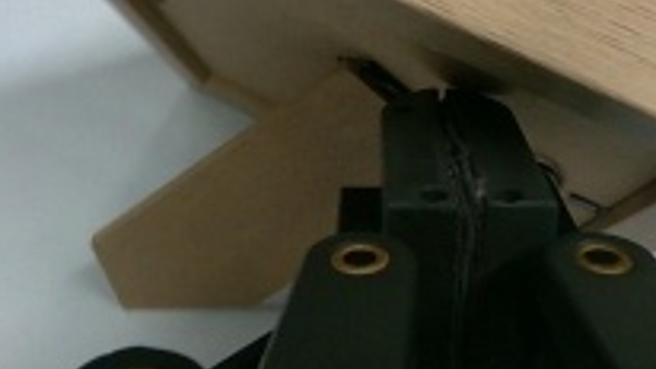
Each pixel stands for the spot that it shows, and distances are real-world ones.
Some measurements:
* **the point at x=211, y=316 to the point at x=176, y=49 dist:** 6.6 centimeters.
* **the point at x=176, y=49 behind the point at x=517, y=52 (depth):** 10.8 centimeters.
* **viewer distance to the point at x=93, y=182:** 18.6 centimeters.
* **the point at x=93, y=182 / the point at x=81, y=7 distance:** 6.5 centimeters.
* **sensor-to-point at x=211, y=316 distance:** 16.9 centimeters.
